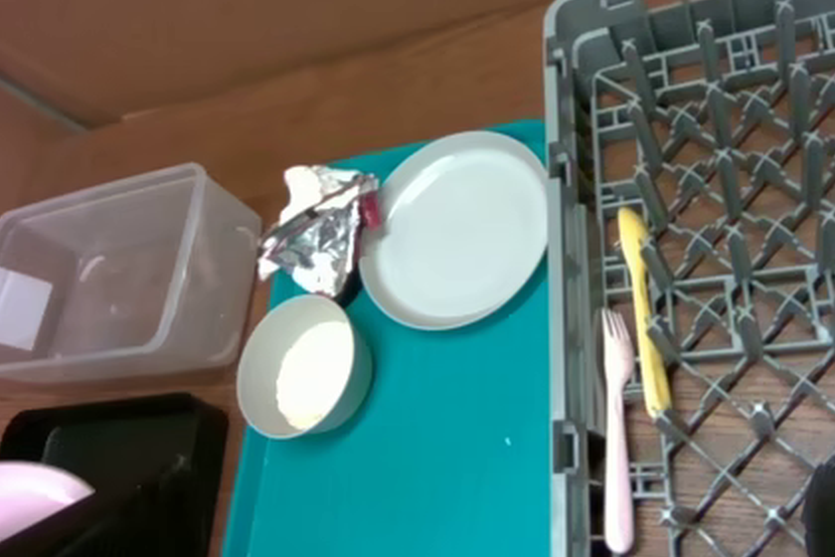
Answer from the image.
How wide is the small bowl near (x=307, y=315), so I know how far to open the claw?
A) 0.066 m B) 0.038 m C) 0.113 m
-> C)
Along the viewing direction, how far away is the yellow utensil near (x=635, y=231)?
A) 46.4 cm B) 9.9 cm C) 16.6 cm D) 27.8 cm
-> A)
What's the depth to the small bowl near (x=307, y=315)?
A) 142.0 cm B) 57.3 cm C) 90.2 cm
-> B)
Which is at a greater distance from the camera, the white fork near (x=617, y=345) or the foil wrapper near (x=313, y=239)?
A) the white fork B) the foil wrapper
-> B)
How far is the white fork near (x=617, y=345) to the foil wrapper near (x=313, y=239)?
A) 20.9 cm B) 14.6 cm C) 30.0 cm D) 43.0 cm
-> C)
